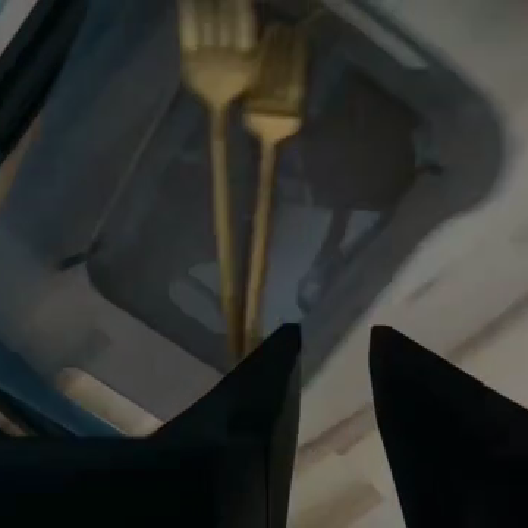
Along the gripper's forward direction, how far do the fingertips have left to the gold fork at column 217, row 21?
90 millimeters.

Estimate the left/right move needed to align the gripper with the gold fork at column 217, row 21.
Left 40 millimeters.

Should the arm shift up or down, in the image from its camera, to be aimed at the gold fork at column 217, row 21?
Up.

